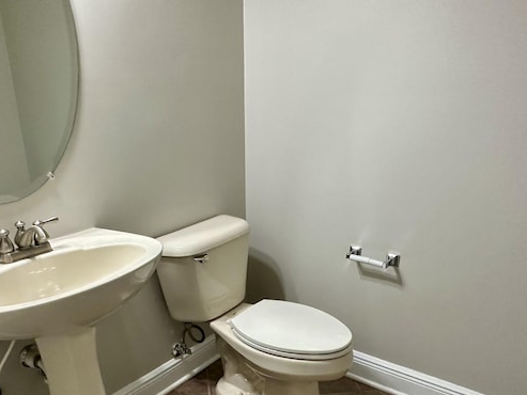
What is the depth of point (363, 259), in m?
1.63
